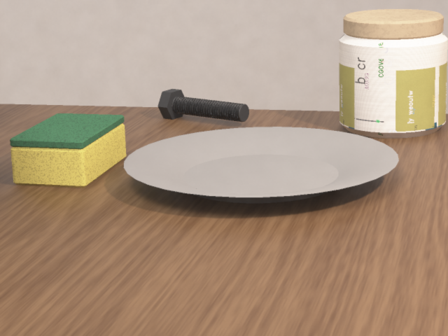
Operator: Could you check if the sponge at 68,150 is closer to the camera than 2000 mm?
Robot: yes
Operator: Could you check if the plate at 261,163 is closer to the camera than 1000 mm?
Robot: yes
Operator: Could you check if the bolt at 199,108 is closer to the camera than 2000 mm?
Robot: yes
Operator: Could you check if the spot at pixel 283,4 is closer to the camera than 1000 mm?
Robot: no
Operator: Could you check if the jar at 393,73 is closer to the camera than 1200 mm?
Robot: yes
